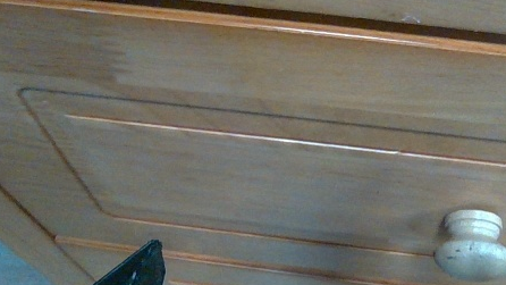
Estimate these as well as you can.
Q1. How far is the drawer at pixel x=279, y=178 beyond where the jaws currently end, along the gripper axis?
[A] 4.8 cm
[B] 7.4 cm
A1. [A] 4.8 cm

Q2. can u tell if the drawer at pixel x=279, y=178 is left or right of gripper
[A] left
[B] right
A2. [A] left

